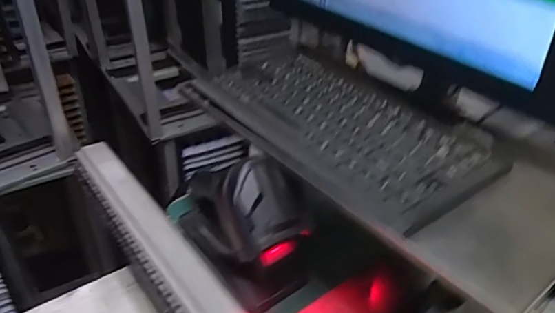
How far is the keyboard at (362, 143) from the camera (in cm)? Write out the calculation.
Opposite edges: (214, 80), (510, 167)
Real span ≈ 30.2 cm
Span in the image = √((510 − 214)² + (167 − 80)²) = 309 px
Focal length ≈ 480 px
Depth = focal length × real span ÷ span in the image = 480 × 30.2 ÷ 309 = 46.9 cm
